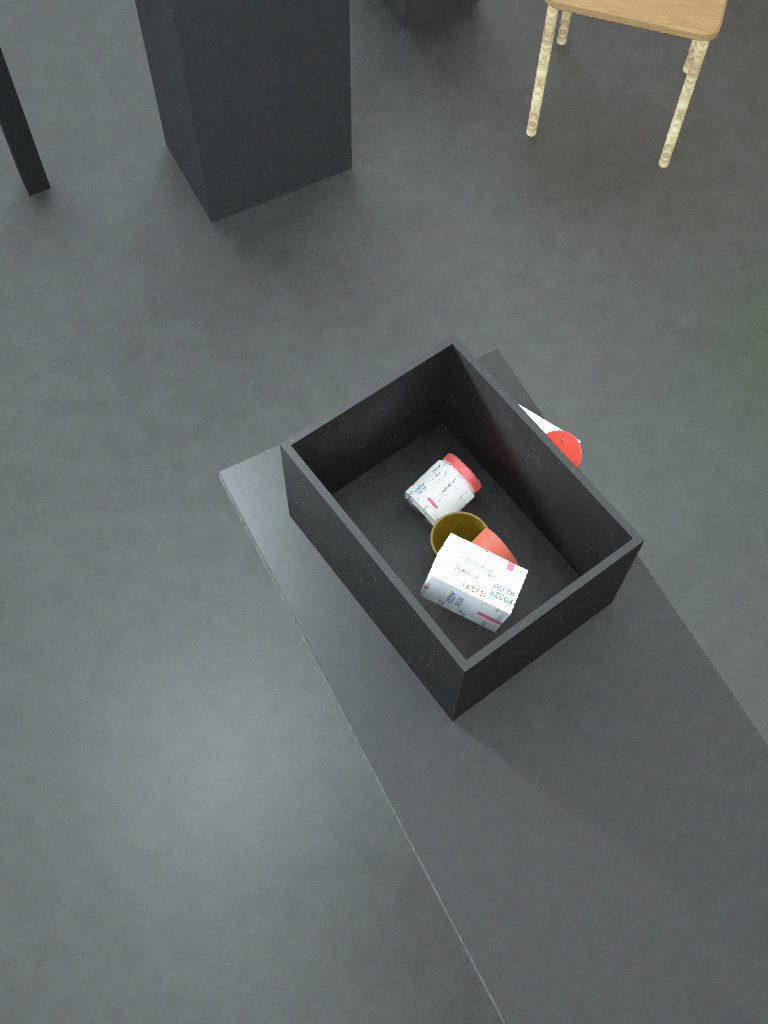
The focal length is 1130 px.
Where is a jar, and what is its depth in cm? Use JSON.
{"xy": [443, 489], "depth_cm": 165.1}
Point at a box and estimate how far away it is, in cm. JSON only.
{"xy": [474, 582], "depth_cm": 145.6}
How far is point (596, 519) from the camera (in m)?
1.531
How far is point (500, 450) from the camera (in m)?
1.671
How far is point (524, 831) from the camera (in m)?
1.523
